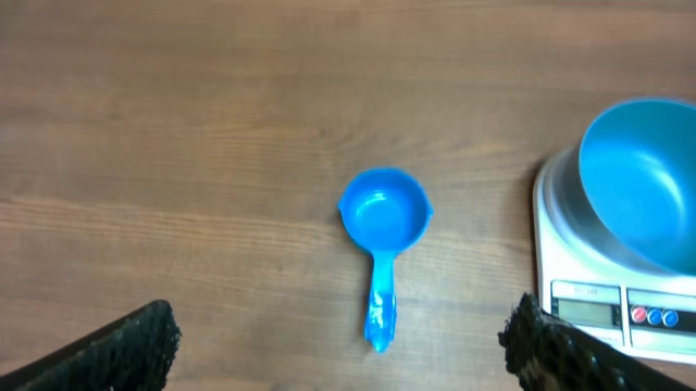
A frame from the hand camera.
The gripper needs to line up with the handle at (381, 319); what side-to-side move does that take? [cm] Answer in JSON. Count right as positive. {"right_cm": 2.8}
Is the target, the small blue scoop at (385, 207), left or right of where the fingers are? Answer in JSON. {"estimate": "right"}
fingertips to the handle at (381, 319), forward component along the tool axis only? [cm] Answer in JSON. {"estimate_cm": 15.9}
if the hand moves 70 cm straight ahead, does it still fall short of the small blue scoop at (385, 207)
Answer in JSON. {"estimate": false}
